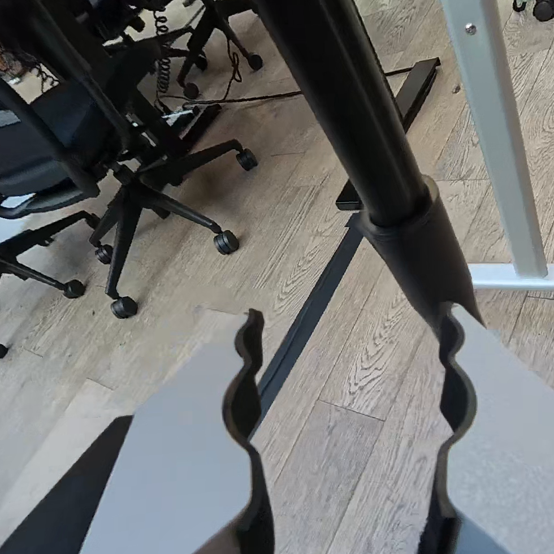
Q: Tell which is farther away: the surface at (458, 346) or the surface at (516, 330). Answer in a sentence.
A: The surface at (516, 330) sits farther back.
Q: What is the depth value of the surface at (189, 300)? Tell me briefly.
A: Looks like 140.1 cm.
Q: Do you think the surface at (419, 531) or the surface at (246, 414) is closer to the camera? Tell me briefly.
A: The surface at (246, 414), it seems.
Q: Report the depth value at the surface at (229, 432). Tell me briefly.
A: About 8.7 cm from the camera.
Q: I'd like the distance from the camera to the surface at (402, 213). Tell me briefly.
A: Close to 18.4 cm.
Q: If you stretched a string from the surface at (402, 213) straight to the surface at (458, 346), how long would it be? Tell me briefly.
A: 8.8 cm or so.
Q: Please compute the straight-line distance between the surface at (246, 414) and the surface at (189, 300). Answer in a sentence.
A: It's about 132.0 cm.
